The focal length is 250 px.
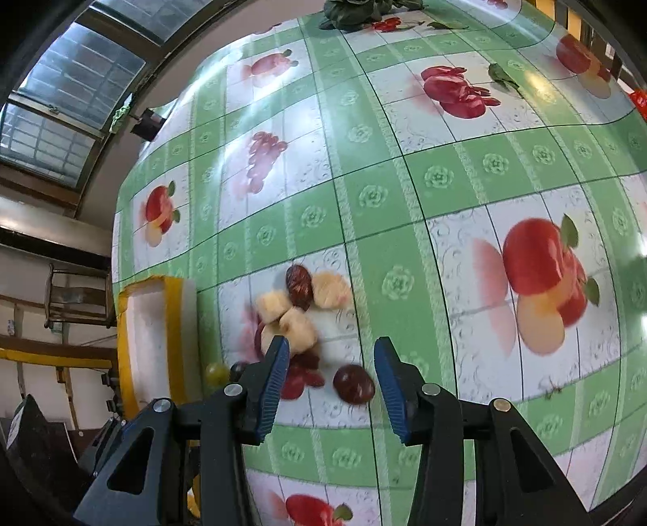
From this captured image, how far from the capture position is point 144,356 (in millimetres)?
285

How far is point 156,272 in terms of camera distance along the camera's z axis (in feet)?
0.964

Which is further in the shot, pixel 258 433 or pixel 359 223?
pixel 359 223

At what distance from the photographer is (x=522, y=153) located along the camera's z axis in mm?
132

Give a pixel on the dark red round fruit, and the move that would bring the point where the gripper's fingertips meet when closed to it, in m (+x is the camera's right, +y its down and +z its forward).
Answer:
(354,383), offset (0.014, 0.028, 0.013)

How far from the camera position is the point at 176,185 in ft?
0.946

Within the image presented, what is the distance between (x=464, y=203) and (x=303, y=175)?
0.459ft

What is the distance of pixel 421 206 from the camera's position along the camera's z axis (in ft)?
0.536

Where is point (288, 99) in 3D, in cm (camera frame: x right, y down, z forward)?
(-5.2, -22.1, 24.8)

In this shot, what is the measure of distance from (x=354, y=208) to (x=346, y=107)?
0.397 feet

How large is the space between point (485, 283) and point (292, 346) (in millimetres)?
135

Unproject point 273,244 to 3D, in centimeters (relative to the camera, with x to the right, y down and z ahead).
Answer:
(-4.9, -2.9, 21.3)

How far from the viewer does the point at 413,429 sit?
63 millimetres

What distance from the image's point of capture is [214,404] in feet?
0.222

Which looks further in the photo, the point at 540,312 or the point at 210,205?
the point at 210,205

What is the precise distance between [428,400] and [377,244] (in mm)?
122

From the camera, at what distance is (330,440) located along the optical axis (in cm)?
16.2
